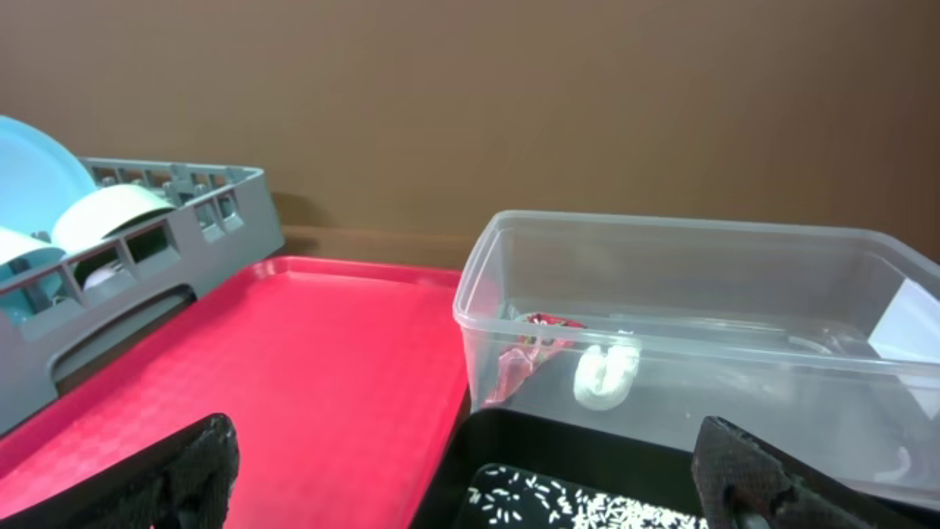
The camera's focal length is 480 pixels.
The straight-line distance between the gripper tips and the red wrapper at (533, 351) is 19.1 centimeters.
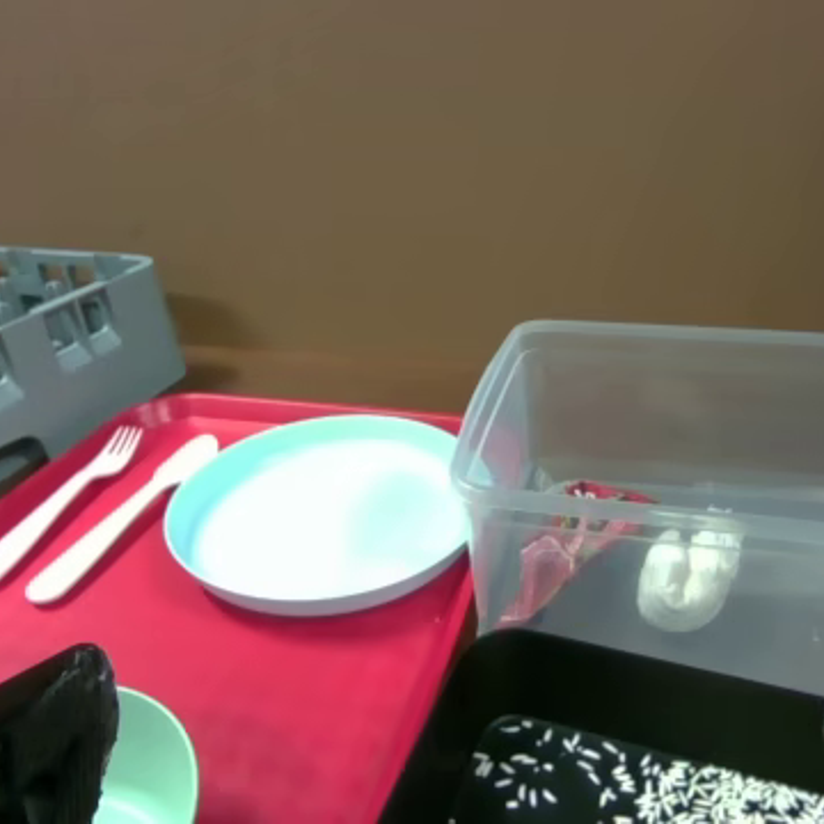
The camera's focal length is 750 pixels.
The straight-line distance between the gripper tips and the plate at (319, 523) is 35.2 centimeters.
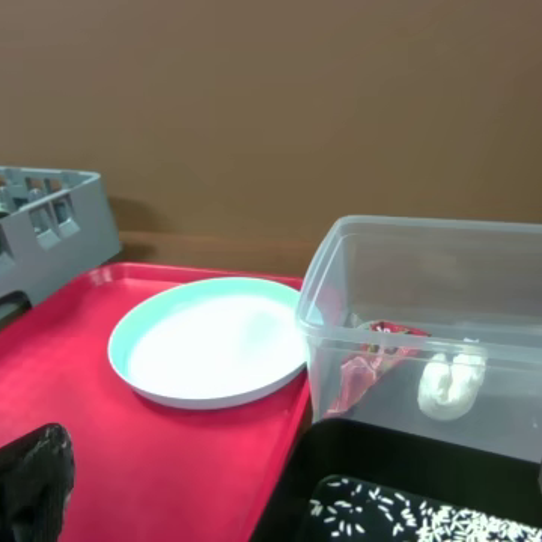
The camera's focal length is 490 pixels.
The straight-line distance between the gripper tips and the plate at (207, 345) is 35.7 centimeters.
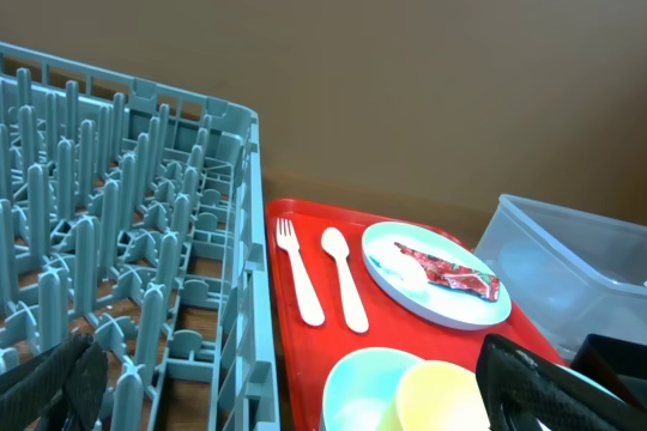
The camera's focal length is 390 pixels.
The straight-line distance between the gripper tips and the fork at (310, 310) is 26.4 centimeters.
